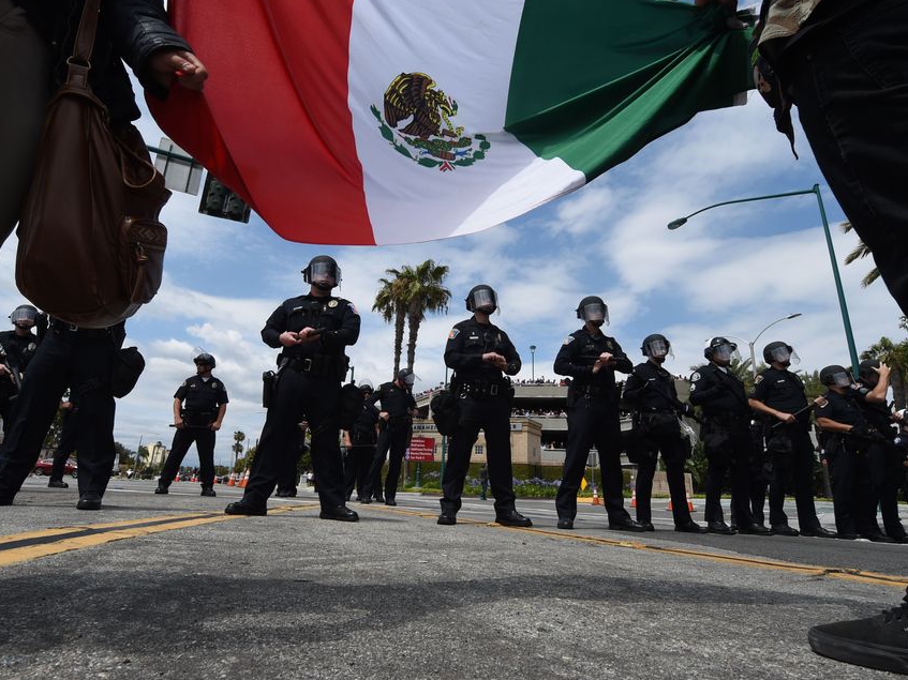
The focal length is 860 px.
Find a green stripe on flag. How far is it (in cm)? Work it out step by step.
Position in the image: (615, 69)
Opposite edges: (511, 86), (747, 49)
Size in pixels = √((747 − 511)² + (86 − 49)²) = 239 px
Real size ≈ 56.8 cm
Distance from the camera = focal length × real size / size in pixels = 860 × 56.8 / 239 = 204.4 cm
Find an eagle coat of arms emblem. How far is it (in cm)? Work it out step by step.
Position in the image: (426, 125)
Opposite edges: (386, 91), (473, 163)
Size in pixels = √((473 − 386)² + (163 − 91)²) = 113 px
Real size ≈ 26.4 cm
Distance from the camera = focal length × real size / size in pixels = 860 × 26.4 / 113 = 200.9 cm
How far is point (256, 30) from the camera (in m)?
1.897
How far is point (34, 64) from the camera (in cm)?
126.1
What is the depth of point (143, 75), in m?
1.384
